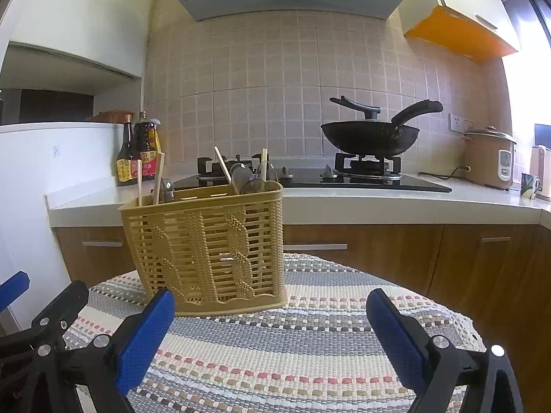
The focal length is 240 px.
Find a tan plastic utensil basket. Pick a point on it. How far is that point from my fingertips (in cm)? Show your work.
Where the fingertips would meet: pixel (273, 293), depth ≈ 12.9 cm
Tan plastic utensil basket: pixel (210, 245), depth ≈ 24.6 cm
Forward = object depth - fingertip depth = 24.6 - 12.9 = 11.7 cm
Right of the fingertips ≈ -6.6 cm
Down from the fingertips ≈ -1.8 cm
Straight-line distance = √(forward² + right² + down²) = √(11.7² + (-6.6)² + (-1.8)²) = 13.6 cm
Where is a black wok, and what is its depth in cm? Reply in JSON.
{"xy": [362, 137], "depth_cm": 56.7}
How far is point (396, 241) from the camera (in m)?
0.425
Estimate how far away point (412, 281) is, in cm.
45.7
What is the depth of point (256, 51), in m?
0.804
